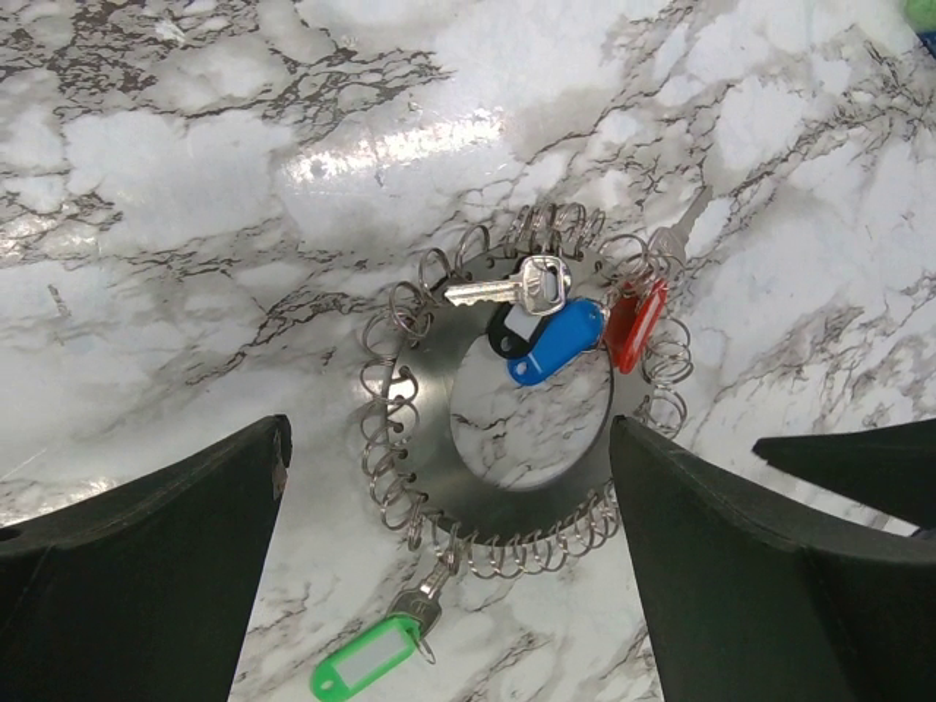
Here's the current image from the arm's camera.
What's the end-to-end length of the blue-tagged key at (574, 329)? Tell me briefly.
5 cm.
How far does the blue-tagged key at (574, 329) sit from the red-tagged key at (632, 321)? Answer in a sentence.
The distance is about 4 cm.
